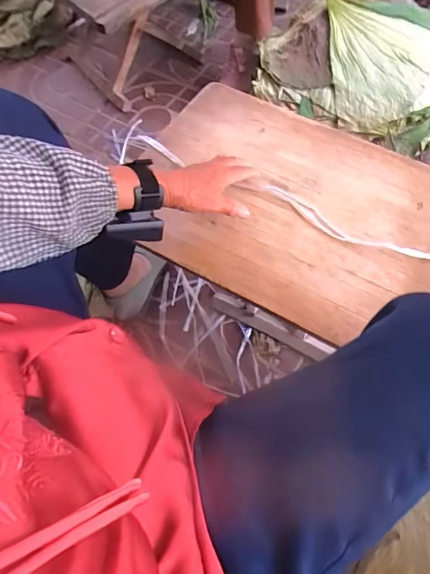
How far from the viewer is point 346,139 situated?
59.9cm

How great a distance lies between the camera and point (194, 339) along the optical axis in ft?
2.673

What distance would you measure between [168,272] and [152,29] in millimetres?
704

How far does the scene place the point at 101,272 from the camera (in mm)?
736

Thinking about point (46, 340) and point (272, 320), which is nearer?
point (46, 340)

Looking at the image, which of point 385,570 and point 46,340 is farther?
point 385,570

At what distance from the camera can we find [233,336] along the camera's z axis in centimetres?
79.6

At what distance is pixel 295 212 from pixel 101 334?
33.8 centimetres

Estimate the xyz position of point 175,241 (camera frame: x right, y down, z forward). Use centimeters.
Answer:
(-4.1, -6.3, 56.4)

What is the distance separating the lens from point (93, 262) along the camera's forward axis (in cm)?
72.7

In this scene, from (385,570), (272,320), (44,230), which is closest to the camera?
(44,230)

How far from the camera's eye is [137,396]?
312mm

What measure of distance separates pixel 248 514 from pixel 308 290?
0.293 metres

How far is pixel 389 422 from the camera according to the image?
0.814ft

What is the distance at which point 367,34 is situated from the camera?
85.5cm

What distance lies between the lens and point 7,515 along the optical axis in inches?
6.54

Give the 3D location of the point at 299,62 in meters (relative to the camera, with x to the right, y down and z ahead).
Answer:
(0.223, -0.546, 0.910)

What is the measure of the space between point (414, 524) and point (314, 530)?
0.399 meters

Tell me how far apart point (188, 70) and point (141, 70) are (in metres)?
0.130

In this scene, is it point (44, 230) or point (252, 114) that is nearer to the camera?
point (44, 230)

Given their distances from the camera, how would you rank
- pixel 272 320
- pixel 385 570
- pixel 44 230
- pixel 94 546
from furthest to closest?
pixel 272 320
pixel 385 570
pixel 44 230
pixel 94 546

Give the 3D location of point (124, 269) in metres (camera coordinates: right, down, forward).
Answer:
(-0.143, -0.031, 0.740)

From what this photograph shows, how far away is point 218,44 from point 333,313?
40.82 inches
